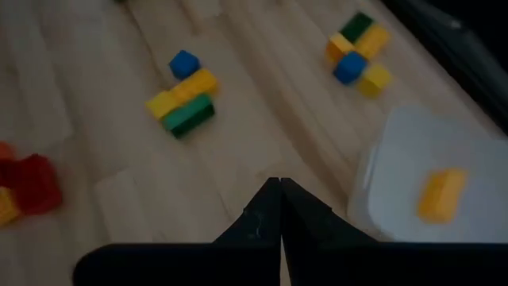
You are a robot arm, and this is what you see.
the blue cube at pixel [184, 63] grip opening: 1.5 in
distance from camera to the blue cube at pixel [184, 63]: 13.7 in
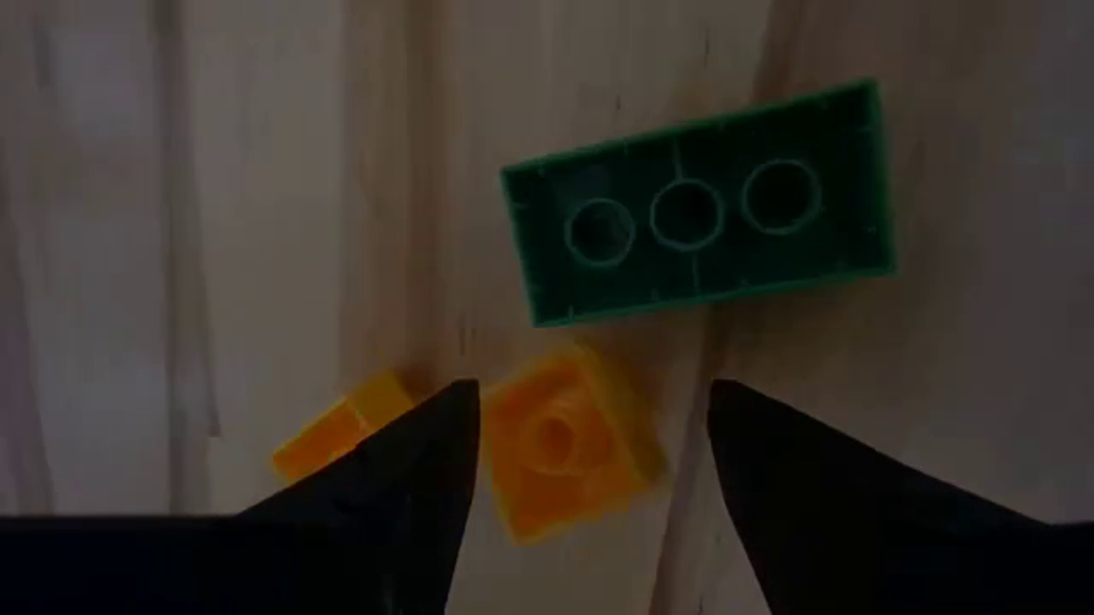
distance from camera to the green block at pixel [720, 207]: 3.8 in
